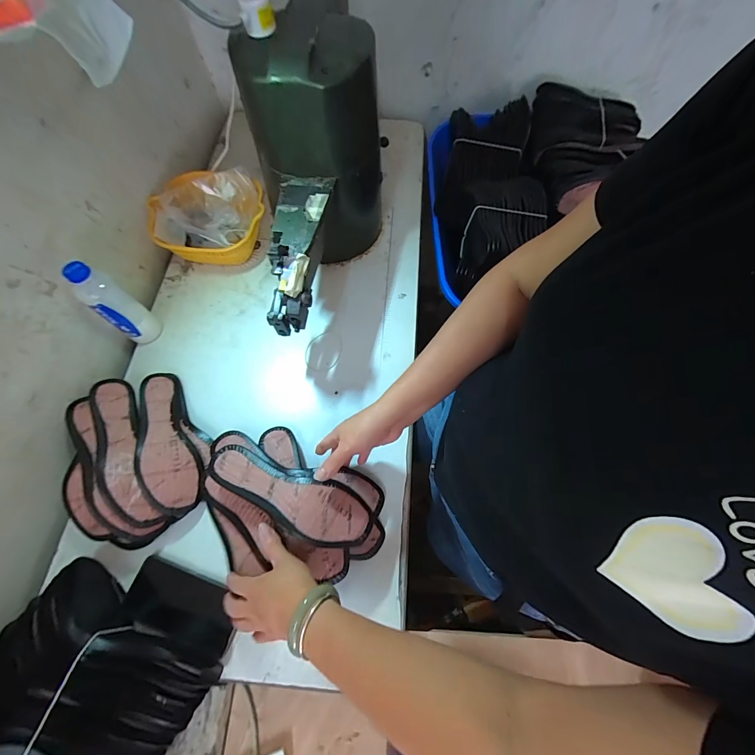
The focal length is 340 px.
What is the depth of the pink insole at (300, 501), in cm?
45.6
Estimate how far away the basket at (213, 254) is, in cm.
64.8
